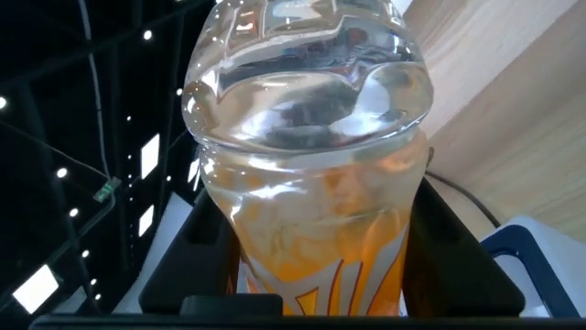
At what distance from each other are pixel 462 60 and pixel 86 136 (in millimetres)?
3125

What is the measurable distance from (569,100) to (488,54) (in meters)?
0.13

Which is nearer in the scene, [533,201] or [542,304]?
[542,304]

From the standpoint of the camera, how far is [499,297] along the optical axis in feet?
0.21

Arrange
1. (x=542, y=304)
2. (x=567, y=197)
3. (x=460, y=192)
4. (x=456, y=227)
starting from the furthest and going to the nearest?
(x=460, y=192)
(x=567, y=197)
(x=542, y=304)
(x=456, y=227)

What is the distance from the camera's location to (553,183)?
23.4 cm

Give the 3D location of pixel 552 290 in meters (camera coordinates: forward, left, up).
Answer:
(0.132, -0.115, -0.055)

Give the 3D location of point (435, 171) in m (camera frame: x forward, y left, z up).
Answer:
(0.415, -0.199, -0.010)

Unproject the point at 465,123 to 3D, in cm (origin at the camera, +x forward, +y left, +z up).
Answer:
(39.7, -23.0, 5.5)

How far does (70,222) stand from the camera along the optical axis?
9.732 feet

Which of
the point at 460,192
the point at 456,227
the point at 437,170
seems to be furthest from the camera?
the point at 437,170

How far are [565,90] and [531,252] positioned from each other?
8.07 inches

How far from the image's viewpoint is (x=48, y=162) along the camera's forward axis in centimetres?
251.5

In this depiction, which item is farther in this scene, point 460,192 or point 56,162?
point 56,162

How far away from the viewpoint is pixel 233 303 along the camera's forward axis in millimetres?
61

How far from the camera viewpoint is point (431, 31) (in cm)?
36.6

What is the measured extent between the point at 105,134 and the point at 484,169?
324.9 centimetres

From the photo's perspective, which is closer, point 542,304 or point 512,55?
point 542,304

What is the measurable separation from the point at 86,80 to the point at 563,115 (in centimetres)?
303.6

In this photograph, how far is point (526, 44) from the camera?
0.34 meters

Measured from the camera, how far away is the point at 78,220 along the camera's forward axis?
3.04 m

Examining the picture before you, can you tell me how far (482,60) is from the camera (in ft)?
1.22
